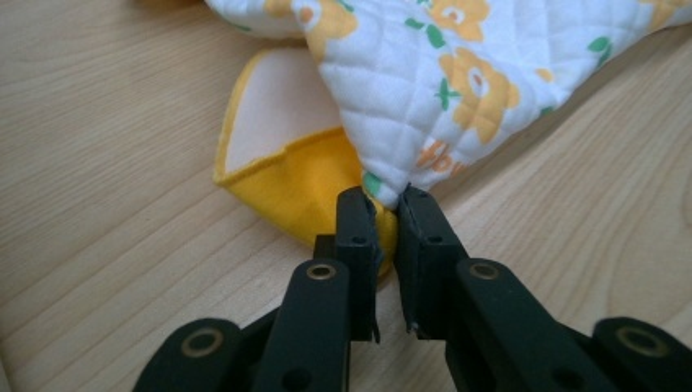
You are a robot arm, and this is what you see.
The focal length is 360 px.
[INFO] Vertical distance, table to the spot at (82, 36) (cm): 0
